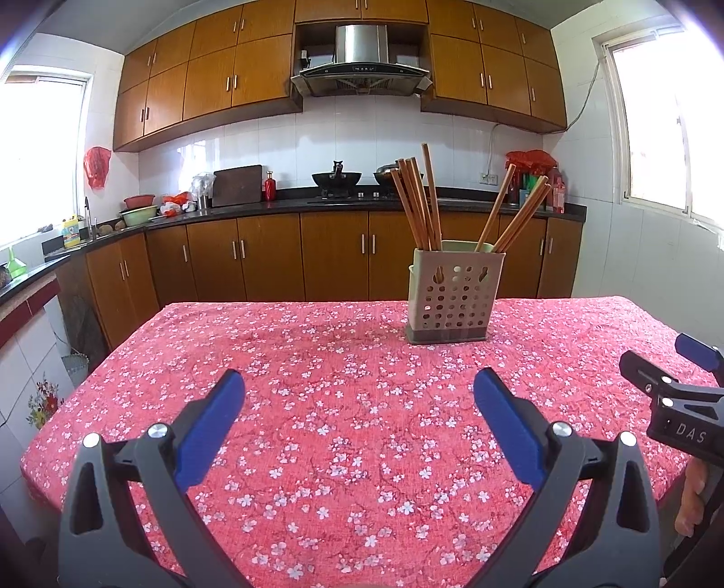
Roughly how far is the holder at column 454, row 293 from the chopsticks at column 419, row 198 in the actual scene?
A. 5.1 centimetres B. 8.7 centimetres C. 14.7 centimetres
C
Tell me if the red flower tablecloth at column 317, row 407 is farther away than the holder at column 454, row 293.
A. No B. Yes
A
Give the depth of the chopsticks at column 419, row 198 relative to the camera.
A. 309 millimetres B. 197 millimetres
A
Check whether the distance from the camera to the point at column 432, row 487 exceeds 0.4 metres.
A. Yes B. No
B
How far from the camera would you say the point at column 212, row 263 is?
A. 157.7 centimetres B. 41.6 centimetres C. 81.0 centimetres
A
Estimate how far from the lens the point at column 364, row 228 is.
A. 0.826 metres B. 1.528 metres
B
